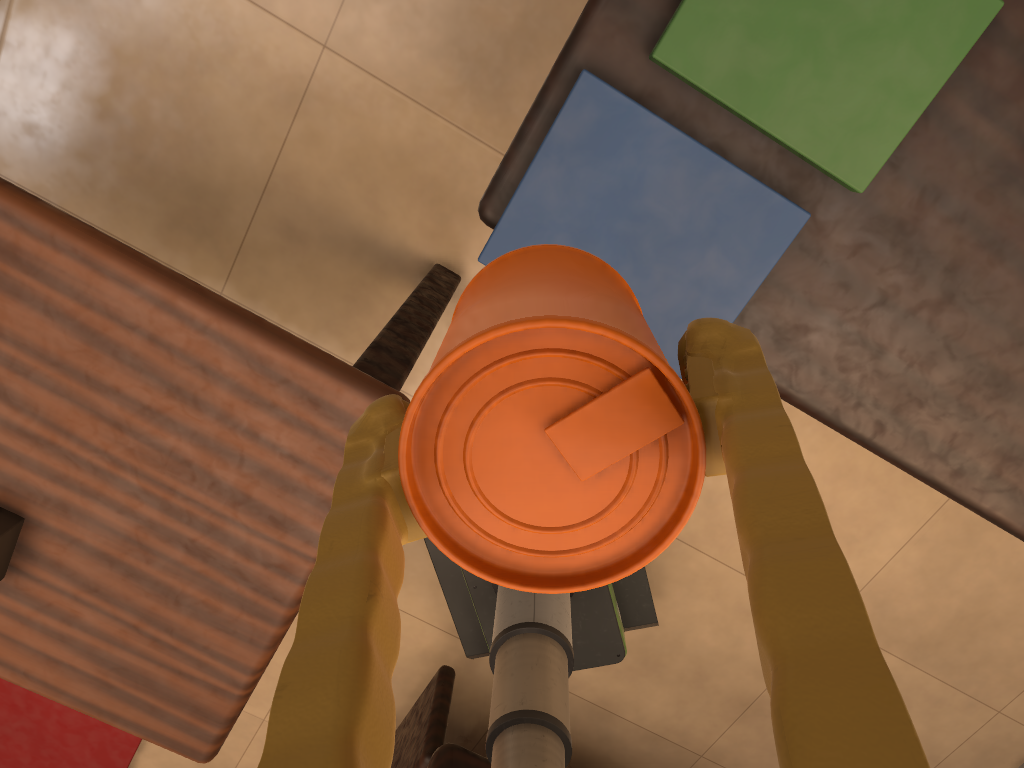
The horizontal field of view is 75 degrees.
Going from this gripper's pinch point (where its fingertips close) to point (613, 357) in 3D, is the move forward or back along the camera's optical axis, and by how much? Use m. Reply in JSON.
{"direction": "back", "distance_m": 0.044}

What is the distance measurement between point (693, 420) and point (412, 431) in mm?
56

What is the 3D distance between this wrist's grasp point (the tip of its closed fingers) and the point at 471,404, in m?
0.044

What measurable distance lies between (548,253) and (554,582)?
92mm

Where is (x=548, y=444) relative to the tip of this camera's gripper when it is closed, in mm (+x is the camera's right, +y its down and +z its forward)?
(-3, 7, -37)

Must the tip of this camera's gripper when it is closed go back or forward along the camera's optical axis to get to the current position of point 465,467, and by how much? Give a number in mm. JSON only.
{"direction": "back", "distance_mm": 35}

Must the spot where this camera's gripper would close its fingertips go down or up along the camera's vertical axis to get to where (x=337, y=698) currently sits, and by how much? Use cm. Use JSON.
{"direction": "down", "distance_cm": 3.4}

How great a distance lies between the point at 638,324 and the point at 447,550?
0.064 m

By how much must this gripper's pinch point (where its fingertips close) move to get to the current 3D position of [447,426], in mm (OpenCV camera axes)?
(-23, 3, -38)

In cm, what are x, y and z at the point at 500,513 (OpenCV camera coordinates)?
(-0.2, 2.7, 14.2)

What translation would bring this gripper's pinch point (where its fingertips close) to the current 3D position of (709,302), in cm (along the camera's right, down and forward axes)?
(20.6, -9.5, 56.0)

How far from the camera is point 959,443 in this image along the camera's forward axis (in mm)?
809

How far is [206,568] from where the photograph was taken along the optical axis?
2.885 ft

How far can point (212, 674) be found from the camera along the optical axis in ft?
3.100

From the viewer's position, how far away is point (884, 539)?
5.675 feet

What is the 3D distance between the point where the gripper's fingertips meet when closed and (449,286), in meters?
1.257

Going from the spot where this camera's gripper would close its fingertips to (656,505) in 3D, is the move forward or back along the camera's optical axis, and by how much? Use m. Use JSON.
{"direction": "back", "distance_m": 0.033}

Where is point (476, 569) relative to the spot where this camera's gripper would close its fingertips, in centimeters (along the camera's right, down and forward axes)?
(-1.8, 3.4, -3.0)

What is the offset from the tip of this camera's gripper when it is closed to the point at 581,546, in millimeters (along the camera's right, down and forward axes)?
(5, 30, -29)

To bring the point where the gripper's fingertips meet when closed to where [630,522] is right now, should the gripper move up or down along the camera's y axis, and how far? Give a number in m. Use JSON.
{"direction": "down", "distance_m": 0.024}
